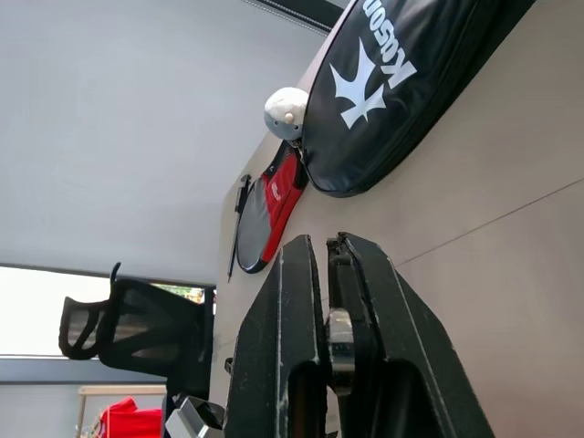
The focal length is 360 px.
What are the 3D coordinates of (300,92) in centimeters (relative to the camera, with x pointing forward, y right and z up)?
(52.8, 2.0, 18.4)

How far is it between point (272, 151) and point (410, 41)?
0.43 meters

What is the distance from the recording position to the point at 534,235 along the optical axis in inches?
8.15

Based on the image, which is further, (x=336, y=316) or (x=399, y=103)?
(x=399, y=103)

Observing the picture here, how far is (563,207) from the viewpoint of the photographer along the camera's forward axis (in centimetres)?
19.6

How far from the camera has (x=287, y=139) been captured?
0.54 metres

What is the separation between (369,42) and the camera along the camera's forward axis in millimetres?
375

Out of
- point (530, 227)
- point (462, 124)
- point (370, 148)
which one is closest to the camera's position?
point (530, 227)

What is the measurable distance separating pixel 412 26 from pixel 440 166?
12.1 cm

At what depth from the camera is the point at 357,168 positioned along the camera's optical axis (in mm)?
372

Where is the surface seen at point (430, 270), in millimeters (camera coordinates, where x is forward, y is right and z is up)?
(274, 109, -40)

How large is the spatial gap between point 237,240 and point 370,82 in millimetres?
463

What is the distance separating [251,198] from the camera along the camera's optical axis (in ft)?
2.31

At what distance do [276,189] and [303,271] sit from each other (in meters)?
0.52

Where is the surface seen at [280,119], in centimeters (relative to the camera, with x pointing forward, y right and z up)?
(51.5, -1.0, 14.0)

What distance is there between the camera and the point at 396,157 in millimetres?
334

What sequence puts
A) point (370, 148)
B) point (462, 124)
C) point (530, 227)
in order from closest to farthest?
point (530, 227) → point (462, 124) → point (370, 148)

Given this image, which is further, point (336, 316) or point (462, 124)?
point (462, 124)

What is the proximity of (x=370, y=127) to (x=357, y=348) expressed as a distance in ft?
1.03

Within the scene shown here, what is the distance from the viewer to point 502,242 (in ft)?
0.74

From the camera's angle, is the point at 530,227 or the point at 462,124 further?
the point at 462,124

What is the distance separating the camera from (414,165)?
1.049 ft
